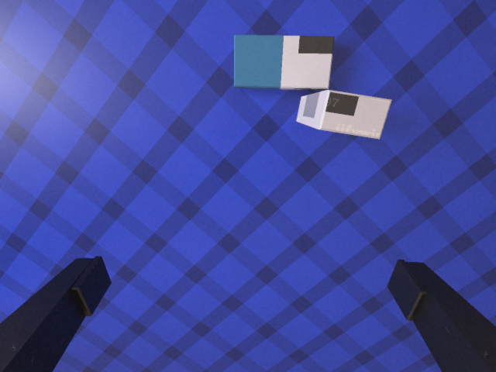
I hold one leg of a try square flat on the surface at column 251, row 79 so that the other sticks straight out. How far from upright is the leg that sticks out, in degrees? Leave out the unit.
0
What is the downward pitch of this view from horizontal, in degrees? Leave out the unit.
72
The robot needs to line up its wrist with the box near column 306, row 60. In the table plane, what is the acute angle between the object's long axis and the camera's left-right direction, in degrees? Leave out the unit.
1
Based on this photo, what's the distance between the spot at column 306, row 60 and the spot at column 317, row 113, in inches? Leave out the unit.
2.1
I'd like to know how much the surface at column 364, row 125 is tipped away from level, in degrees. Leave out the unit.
0
